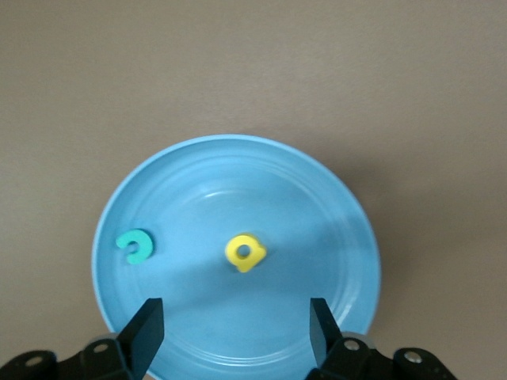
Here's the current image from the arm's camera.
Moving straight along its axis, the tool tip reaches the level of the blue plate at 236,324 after 7 centimetres.
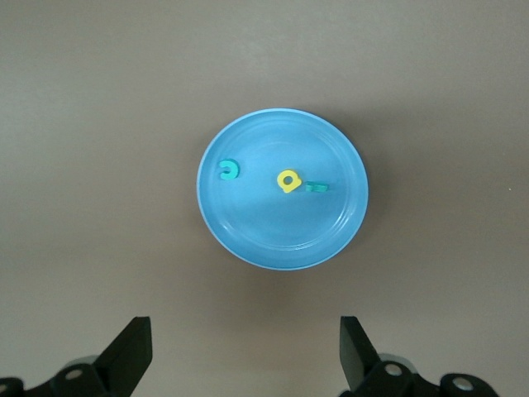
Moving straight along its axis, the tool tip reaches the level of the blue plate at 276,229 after 24 centimetres.
